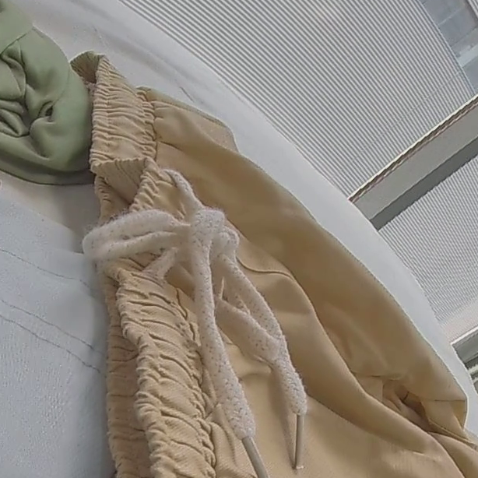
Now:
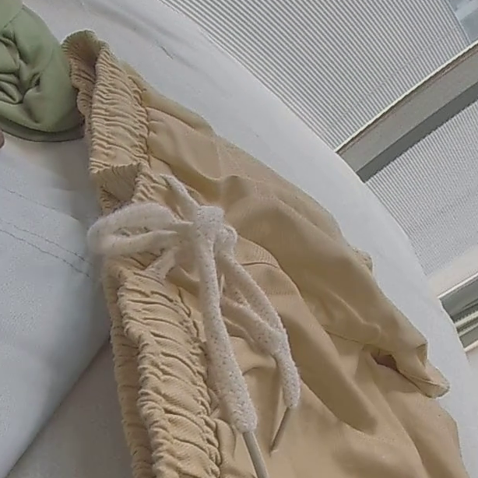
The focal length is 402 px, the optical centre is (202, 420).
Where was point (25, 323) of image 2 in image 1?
[14, 444]
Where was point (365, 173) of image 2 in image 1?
[377, 222]
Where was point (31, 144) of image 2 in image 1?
[35, 187]
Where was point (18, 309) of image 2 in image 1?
[4, 423]
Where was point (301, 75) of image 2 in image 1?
[312, 125]
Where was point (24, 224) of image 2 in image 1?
[19, 293]
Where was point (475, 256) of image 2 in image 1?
out of view
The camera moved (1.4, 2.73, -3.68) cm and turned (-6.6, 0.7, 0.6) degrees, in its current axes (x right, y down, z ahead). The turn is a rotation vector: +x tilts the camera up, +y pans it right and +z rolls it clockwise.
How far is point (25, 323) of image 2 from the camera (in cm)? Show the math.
Match in image 1: (14, 444)
Lens distortion: too large to triangulate
Estimated depth ≈ 12.2 cm
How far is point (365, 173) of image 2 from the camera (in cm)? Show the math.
Match in image 1: (377, 222)
Lens distortion: too large to triangulate
Estimated depth ≈ 122.1 cm
